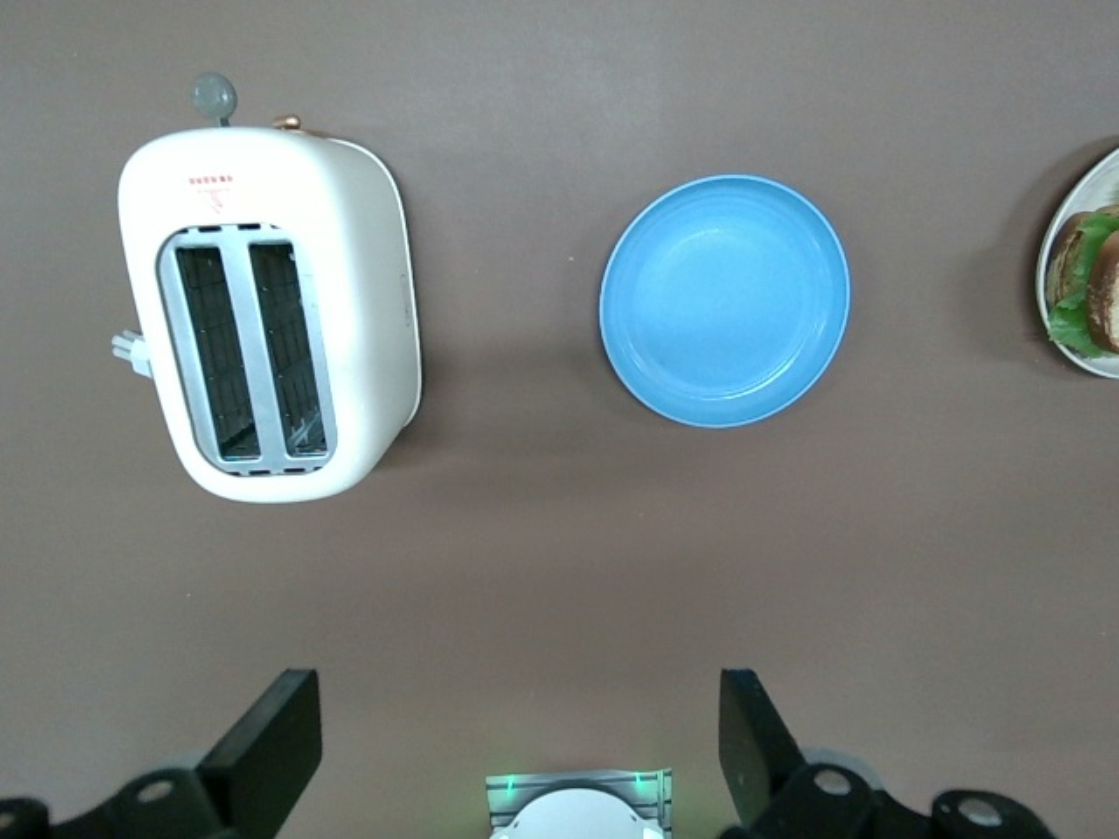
Suppose the lens faces north horizontally: is the toaster more to the west or east of the image centre? Answer: west
If you swept your gaze across the photo from one side edge to the other, which edge, left or right, should you start from to reach the toaster as late as possible? Answer: right
